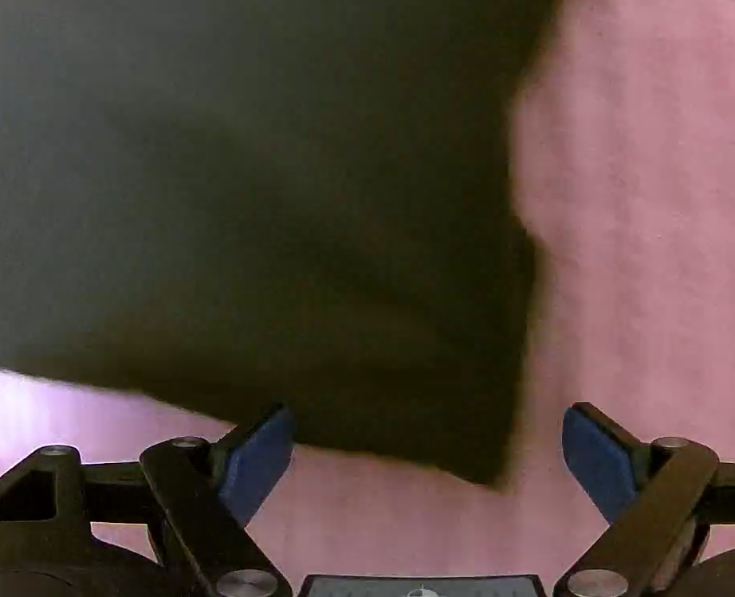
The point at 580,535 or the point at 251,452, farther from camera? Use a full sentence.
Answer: As for the point at 580,535 and the point at 251,452, the farther away is the point at 580,535.
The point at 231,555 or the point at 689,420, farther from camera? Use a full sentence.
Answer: As for the point at 231,555 and the point at 689,420, the farther away is the point at 689,420.
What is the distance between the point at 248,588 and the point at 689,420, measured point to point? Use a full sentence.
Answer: The 3D distance between the point at 248,588 and the point at 689,420 comes to 141 mm.
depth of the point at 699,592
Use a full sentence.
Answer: From the viewpoint of this photo, the point at 699,592 is 51 mm away.
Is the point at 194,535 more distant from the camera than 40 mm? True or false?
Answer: True.
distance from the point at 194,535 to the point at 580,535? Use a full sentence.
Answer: As the crow flies, the point at 194,535 to the point at 580,535 is 130 mm.
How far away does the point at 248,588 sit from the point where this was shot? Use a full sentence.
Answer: The range from the camera to the point at 248,588 is 59 mm.
